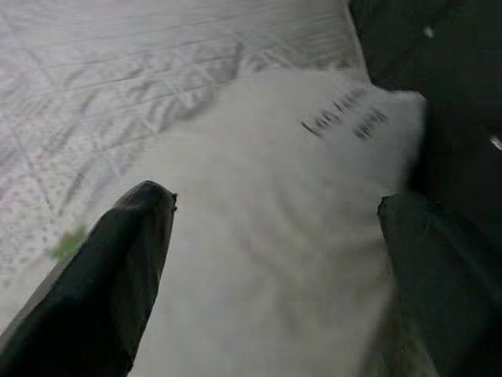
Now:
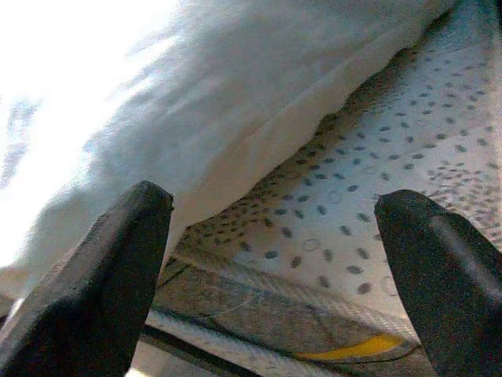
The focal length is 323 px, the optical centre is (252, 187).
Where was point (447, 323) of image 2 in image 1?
on the gripper
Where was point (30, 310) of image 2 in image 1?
on the gripper
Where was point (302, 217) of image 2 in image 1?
out of view
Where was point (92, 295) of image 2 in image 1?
on the gripper
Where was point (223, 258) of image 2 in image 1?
out of view
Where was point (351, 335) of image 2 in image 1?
out of view
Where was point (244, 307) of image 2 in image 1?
out of view
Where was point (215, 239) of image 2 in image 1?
out of view
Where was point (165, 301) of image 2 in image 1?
out of view
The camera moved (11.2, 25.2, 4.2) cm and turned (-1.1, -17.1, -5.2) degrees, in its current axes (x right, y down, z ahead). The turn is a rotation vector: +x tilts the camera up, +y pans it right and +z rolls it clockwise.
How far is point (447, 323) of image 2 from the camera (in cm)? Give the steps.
Same point in image 1: it moves with the camera, so can't triangulate
Depth by eye ≈ 6.8 cm
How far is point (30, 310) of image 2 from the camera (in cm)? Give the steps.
Same point in image 1: it moves with the camera, so can't triangulate
Depth by eye ≈ 5.4 cm
